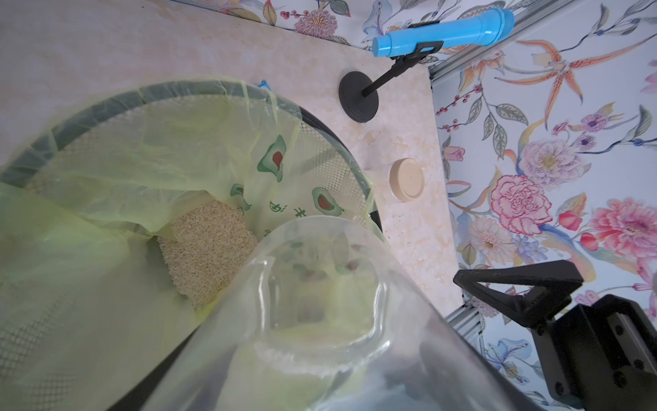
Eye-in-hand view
Along the camera's viewing axis, the black stand at (359, 98) is 53.8 centimeters out.
The real-world distance between the black stand at (359, 98) and the spot at pixel (415, 205) is approximately 30.6 centimeters.
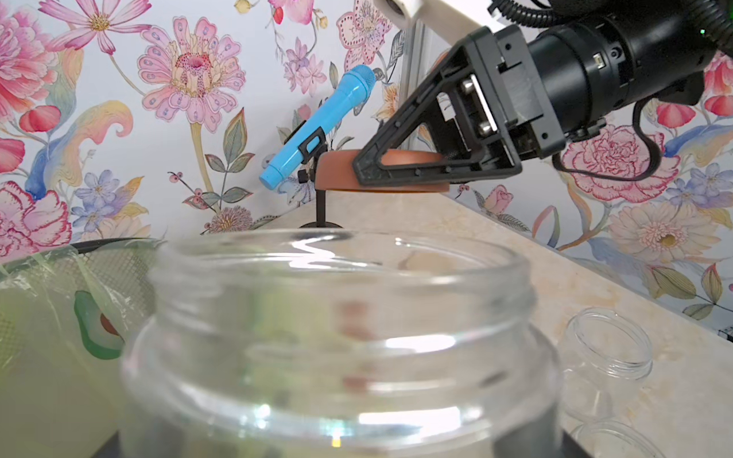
Along the camera's viewing axis, the spot at pixel (540, 437) is 8.6 centimeters out.
The real-world distance between the spot at pixel (561, 7) and the spot at pixel (613, 70) is approximately 4.6 centimeters.
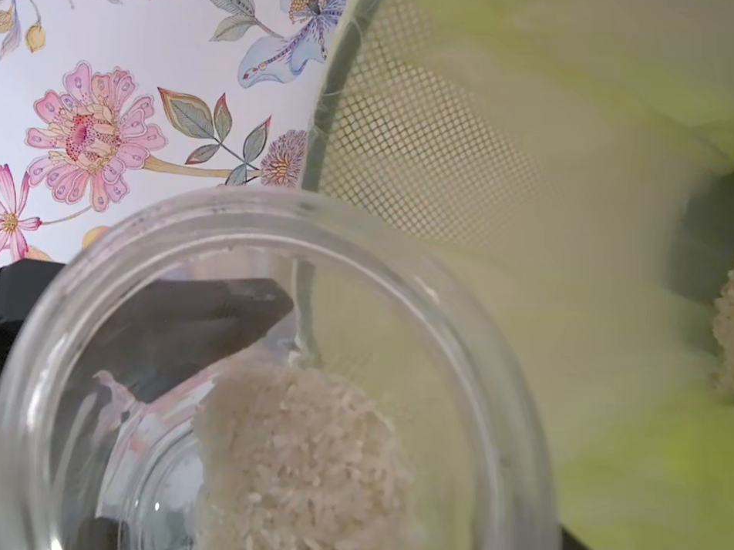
Along the camera's viewing axis, the spot at pixel (506, 176) is 24.9 centimeters out.
The real-world distance between the spot at pixel (210, 21) and the spot at pixel (506, 176) is approximately 42.6 centimeters.
